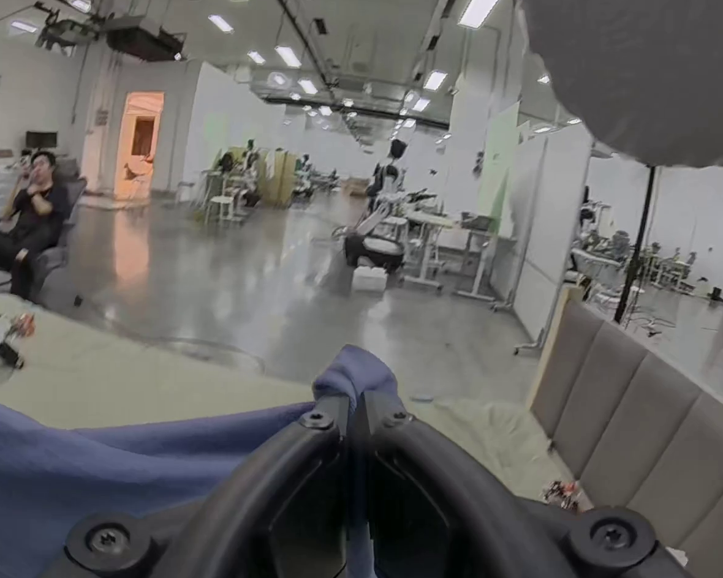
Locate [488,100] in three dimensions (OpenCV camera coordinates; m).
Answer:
(2.128, -3.087, 4.938)

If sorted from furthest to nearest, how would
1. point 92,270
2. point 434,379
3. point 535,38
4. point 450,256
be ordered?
1. point 450,256
2. point 92,270
3. point 434,379
4. point 535,38

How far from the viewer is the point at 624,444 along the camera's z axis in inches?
20.57

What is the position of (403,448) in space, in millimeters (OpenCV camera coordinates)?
(9, 37, 75)

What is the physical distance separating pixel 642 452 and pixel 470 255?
4.548 metres

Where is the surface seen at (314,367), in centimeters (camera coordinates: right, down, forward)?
(-26.6, 44.9, 195.8)

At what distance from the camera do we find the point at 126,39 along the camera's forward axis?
13.990 feet

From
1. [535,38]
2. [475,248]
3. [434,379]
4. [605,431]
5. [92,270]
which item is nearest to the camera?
[605,431]

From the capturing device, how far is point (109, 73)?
198.06 inches

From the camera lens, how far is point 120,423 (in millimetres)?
626

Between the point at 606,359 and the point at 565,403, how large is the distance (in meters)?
0.180

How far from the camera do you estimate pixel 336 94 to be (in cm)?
660.4

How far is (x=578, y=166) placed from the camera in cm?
208.1

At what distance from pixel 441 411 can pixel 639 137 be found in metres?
0.926

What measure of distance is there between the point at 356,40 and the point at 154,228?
18.530 ft

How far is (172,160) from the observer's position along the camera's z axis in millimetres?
5841

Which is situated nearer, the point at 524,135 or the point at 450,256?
the point at 524,135

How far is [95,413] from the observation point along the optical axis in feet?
2.046

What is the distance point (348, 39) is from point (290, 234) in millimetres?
4709

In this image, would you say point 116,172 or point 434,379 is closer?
point 434,379

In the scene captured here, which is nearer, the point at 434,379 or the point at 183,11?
the point at 434,379

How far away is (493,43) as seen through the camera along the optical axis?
466.1 cm

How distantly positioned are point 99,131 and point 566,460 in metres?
8.365
